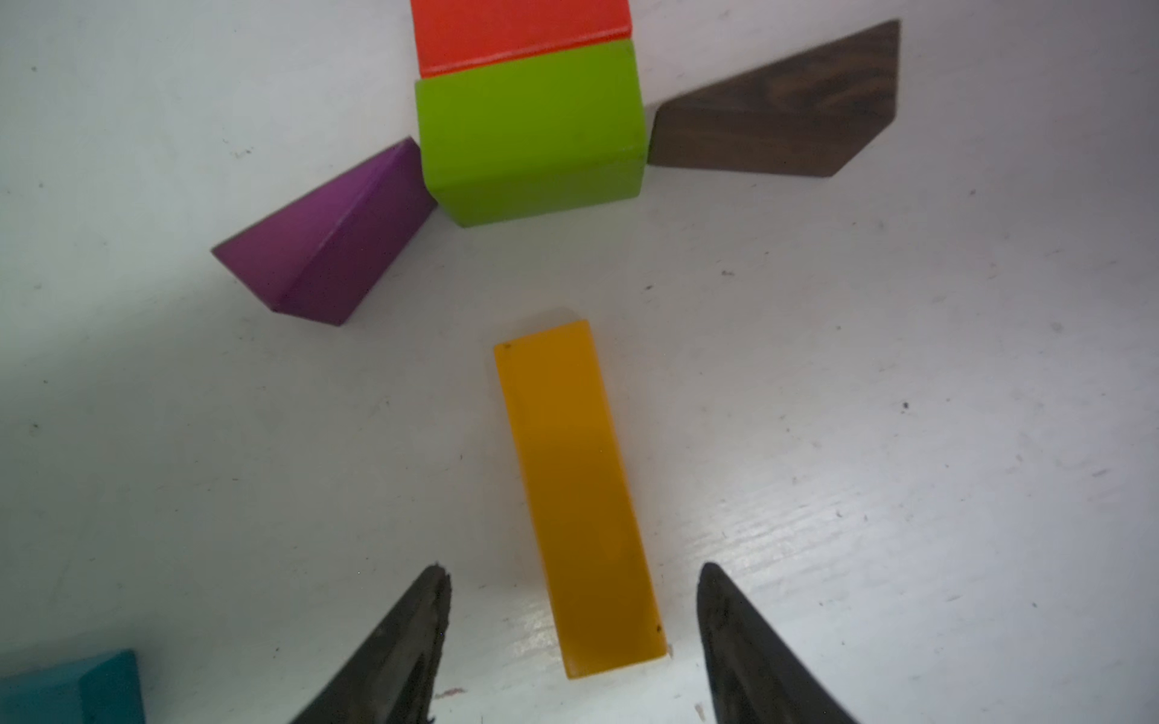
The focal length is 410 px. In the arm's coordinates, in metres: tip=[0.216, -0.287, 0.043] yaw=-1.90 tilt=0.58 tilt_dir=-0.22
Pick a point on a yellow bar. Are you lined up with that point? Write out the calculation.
Yellow bar: at (577, 495)
Going straight down, the gripper lands at: (578, 556)
Gap right in the image: about 0.000 m
Gap up in the image: about 0.016 m
Image right, in the arm's axes = (cos(yaw), sin(yaw)) = (cos(-1.90), sin(-1.90)) = (-0.323, -0.946)
Image up, in the arm's axes = (-sin(yaw), cos(yaw)) = (0.946, -0.323)
Move = gap right * image right + gap up * image up = 0.000 * (-0.323, -0.946) + 0.016 * (0.946, -0.323) = (0.015, -0.005) m
Target = tip + move = (0.216, -0.287) + (0.015, -0.005) = (0.231, -0.292) m
Distance to move = sqrt(0.015^2 + (-0.005)^2) = 0.016 m
Lined up (within 0.02 m)? 0.016 < 0.02, so yes
